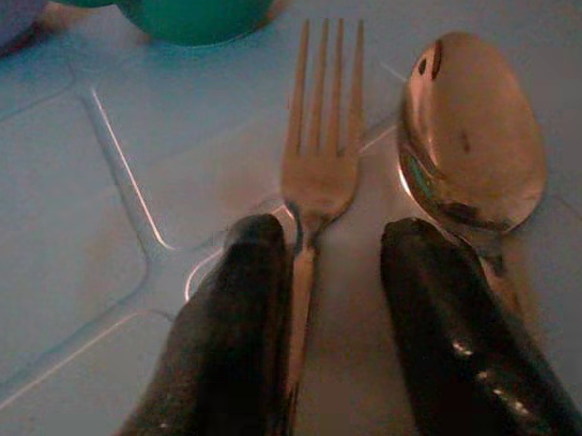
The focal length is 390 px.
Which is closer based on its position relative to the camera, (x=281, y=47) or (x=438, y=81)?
(x=438, y=81)

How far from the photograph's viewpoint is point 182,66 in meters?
0.15

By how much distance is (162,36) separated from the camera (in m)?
0.16

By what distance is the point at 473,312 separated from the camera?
63mm

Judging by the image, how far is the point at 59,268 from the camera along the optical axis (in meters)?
0.10

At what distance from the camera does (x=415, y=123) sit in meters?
0.11

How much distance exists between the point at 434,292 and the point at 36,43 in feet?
0.65

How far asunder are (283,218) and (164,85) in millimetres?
80

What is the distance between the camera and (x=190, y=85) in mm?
146

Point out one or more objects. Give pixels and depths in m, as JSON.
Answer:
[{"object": "fork", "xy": [318, 168], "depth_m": 0.117}]

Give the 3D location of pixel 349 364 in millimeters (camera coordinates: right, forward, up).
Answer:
(12, 83, -31)

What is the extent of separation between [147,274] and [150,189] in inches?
1.16

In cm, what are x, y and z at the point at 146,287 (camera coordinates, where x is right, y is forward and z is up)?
(-3.7, 9.9, -1.8)

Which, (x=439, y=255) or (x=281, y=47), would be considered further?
(x=281, y=47)

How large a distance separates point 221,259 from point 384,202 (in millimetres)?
49

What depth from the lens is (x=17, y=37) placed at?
0.17 m

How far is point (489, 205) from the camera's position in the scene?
101 mm

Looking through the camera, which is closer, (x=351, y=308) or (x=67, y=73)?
(x=351, y=308)
